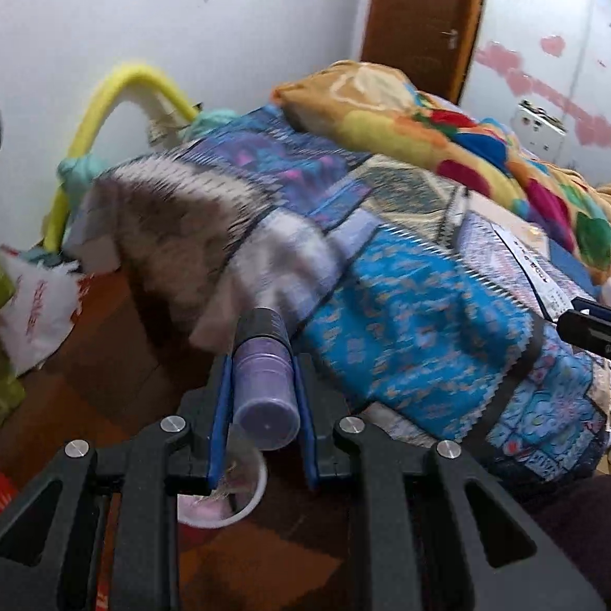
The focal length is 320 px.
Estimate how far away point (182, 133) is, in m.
1.197
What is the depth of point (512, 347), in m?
0.295
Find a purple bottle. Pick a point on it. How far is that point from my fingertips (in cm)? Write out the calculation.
Where the fingertips would meet: pixel (263, 367), depth ≈ 13.1 cm
Purple bottle: pixel (265, 390), depth ≈ 9.2 cm
Forward = object depth − fingertip depth = 9.2 − 13.1 = -3.9 cm
Right of the fingertips ≈ 0.1 cm
Down from the fingertips ≈ -0.3 cm
Distance = √(forward² + right² + down²) = √((-3.9)² + 0.1² + (-0.3)²) = 3.9 cm
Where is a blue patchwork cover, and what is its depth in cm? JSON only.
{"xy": [394, 312], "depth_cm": 32.7}
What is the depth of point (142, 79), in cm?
88.6
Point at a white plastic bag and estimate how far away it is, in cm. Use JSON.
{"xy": [38, 307], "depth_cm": 64.8}
